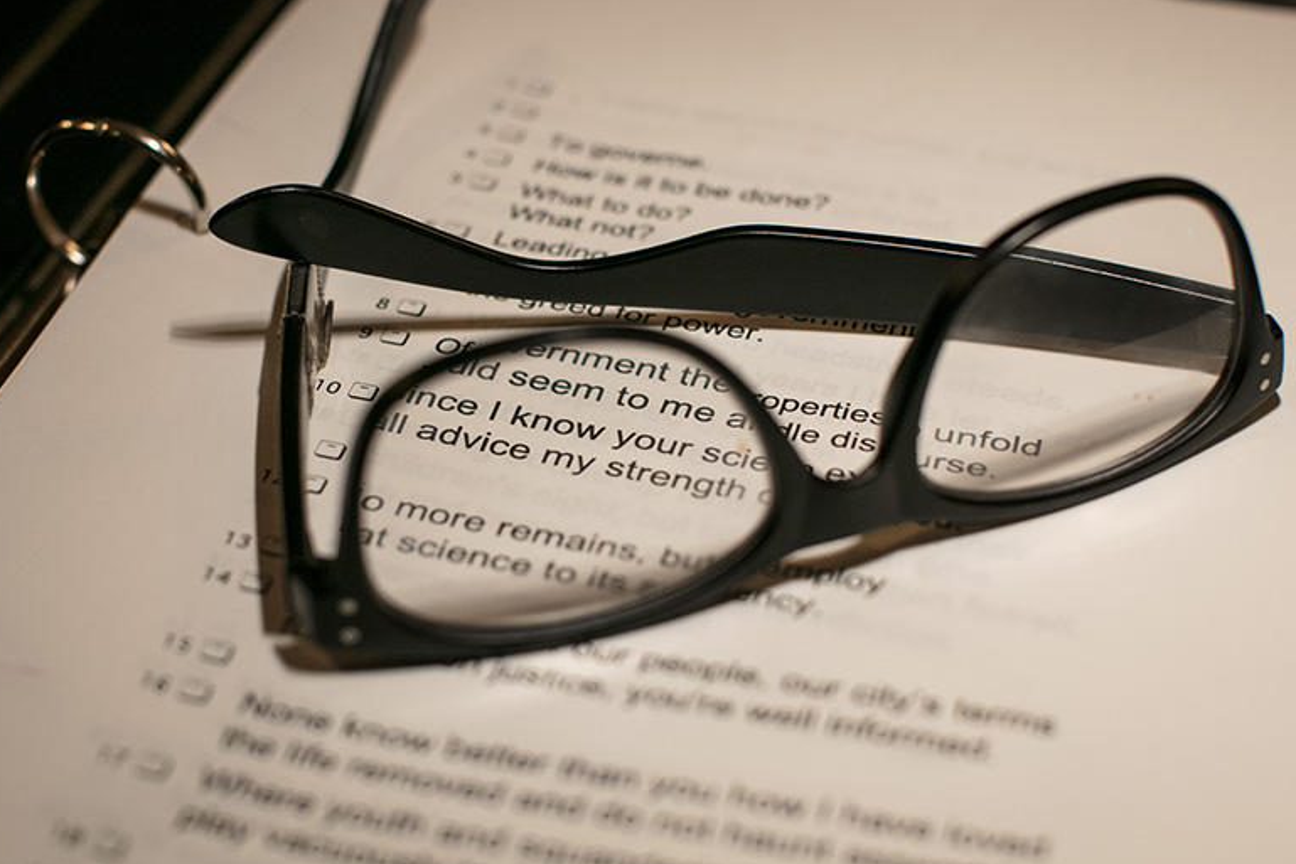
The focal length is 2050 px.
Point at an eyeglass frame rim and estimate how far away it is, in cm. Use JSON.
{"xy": [791, 474], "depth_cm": 25.3}
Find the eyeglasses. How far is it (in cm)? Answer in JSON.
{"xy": [712, 438], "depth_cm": 26.8}
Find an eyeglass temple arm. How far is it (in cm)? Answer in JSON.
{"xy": [749, 275], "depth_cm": 28.3}
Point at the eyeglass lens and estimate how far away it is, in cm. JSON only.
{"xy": [556, 482], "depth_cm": 26.4}
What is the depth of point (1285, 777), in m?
0.239
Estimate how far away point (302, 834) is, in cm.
23.3
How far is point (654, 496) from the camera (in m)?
0.262
